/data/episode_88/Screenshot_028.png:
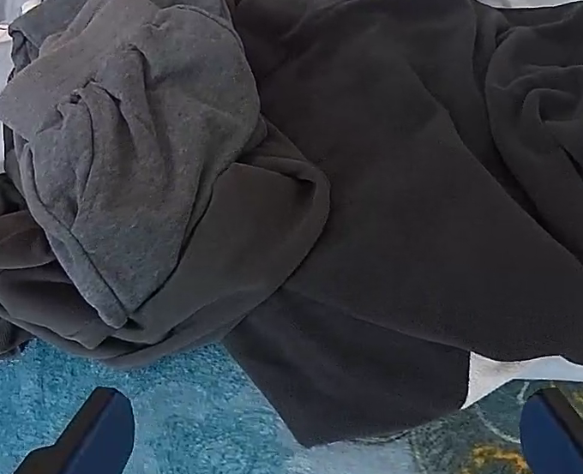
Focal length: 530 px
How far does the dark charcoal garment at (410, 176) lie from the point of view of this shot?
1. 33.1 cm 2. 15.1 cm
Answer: 1.
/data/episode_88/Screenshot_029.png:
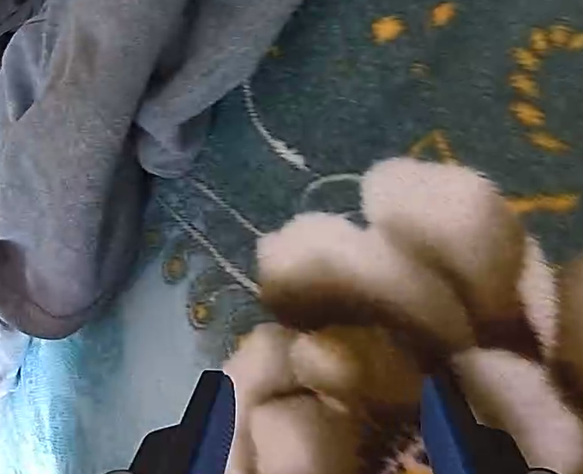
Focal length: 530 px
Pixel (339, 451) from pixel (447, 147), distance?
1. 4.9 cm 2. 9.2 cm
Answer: 2.
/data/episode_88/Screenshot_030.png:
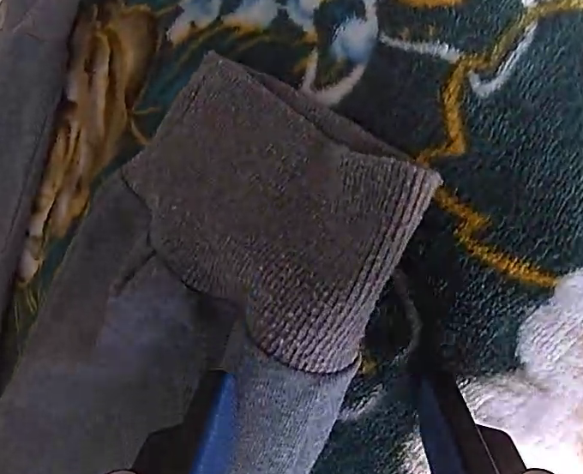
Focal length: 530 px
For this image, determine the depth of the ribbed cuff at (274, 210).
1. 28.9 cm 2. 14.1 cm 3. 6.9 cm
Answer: 2.
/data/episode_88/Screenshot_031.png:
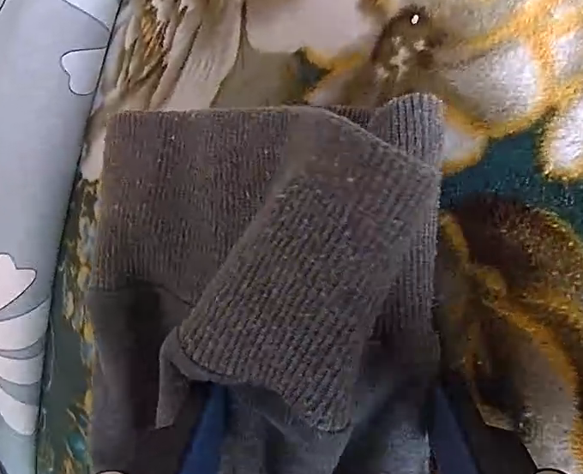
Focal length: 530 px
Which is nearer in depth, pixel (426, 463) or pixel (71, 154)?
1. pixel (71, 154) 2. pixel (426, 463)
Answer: 2.
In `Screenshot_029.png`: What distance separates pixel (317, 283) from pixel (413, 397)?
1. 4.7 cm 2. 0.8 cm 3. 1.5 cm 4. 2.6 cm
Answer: 1.
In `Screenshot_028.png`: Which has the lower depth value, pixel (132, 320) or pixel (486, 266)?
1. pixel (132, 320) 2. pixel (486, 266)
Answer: 2.
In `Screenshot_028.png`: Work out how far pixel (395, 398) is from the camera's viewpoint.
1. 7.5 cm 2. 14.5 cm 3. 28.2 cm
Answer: 3.
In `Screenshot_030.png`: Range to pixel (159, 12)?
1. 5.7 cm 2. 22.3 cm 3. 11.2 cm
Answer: 2.
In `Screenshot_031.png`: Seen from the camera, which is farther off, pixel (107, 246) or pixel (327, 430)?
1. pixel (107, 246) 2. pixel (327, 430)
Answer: 1.
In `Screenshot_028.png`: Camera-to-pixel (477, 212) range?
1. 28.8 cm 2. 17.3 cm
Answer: 1.
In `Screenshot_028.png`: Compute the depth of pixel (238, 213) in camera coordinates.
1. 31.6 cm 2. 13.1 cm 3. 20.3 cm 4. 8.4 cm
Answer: 1.
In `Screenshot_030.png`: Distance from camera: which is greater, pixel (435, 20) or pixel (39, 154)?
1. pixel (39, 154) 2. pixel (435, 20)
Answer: 1.
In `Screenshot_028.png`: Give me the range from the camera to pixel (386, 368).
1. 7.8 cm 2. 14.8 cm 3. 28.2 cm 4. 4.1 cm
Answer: 3.
